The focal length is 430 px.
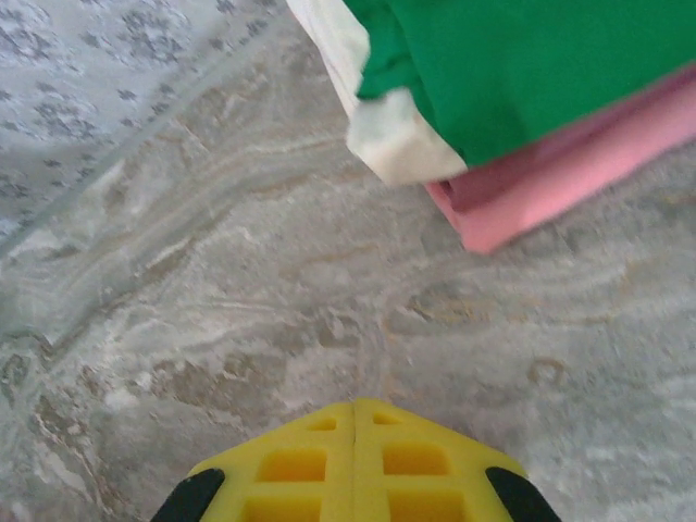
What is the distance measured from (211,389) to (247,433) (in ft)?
0.129

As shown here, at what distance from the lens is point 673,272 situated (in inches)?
6.41

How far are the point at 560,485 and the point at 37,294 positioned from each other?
1.480ft

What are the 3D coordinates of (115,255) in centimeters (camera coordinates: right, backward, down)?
(-19.2, -34.7, -0.5)

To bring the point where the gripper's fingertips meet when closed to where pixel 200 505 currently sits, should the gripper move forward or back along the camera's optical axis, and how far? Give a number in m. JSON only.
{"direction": "back", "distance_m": 0.038}

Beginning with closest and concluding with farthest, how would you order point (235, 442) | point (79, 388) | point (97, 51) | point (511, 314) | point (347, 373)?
1. point (511, 314)
2. point (347, 373)
3. point (235, 442)
4. point (97, 51)
5. point (79, 388)

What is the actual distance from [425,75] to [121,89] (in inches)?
11.92

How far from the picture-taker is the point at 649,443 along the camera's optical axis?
0.519 feet

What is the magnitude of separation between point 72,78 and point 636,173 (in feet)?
1.244

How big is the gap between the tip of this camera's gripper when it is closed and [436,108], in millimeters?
102

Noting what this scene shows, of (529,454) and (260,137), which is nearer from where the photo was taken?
(529,454)

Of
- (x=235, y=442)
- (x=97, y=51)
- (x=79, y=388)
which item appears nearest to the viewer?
(x=235, y=442)

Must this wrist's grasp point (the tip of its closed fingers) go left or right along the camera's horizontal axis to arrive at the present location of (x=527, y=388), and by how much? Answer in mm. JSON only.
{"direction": "right", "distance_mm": 76}

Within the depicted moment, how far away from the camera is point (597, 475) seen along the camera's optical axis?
0.164 m

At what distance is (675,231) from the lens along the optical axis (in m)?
0.165

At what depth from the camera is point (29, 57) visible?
300 mm

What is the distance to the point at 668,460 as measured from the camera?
15.5 cm

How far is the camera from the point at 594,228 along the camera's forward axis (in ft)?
0.586

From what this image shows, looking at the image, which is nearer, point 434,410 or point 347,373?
point 434,410

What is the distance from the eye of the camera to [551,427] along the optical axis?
17.5cm

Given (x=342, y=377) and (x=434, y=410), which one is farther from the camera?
(x=342, y=377)

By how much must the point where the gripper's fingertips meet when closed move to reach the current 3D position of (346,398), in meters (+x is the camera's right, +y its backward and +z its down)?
(-0.003, -0.130, 0.037)

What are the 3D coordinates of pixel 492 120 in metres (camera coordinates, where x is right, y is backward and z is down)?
(0.046, -0.135, -0.045)

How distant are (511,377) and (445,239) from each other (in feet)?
0.233

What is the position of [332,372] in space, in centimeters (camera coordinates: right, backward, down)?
(-0.9, -23.0, 6.0)

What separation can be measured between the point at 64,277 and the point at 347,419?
396mm

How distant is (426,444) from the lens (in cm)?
7.1
